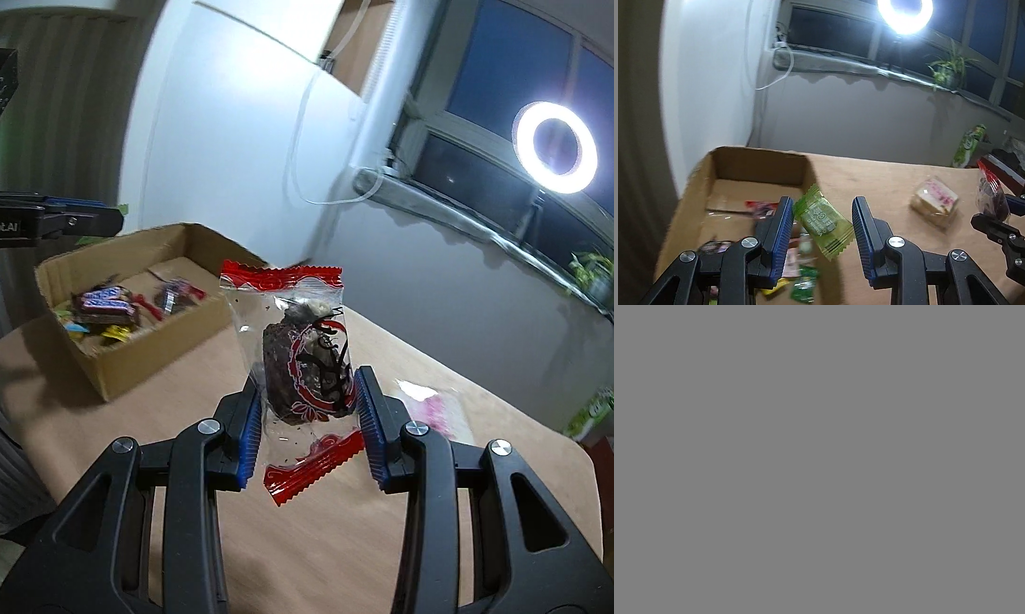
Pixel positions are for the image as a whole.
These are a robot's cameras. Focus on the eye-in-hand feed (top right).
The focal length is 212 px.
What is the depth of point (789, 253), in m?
0.236
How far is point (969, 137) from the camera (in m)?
0.992
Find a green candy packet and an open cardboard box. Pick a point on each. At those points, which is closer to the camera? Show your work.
Green candy packet: pixel (824, 223), depth: about 11.1 cm
Open cardboard box: pixel (758, 167), depth: about 33.7 cm
Comparison: 11.1 < 33.7
Closer to the camera: green candy packet
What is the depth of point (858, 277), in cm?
22.6
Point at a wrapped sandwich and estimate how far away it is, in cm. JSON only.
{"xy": [934, 203], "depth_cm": 32.8}
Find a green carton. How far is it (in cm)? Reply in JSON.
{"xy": [970, 143], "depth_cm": 98.3}
